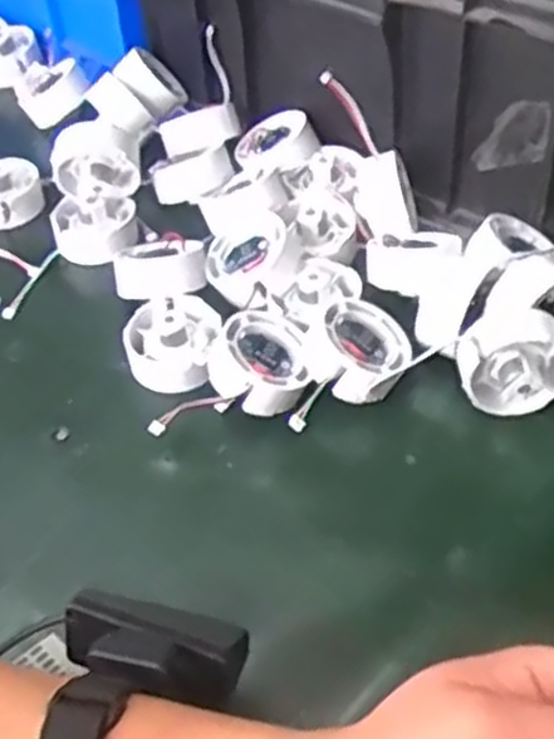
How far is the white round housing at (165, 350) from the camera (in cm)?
54.0
